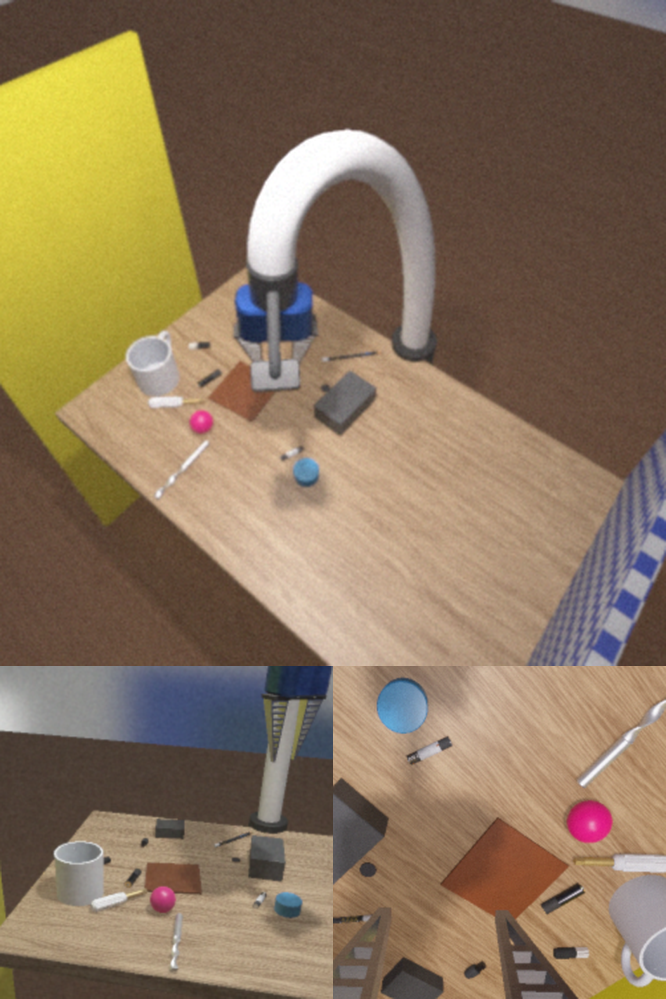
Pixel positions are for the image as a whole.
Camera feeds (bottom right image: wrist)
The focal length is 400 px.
The cylinder at pixel (402,705) has a depth from the camera of 33.2 centimetres.
From the lens, the battery at pixel (429,750) is about 36.7 centimetres away.
Between the coin at pixel (368,869) and point (393,686), the one that lies farther from the camera is the coin at pixel (368,869).
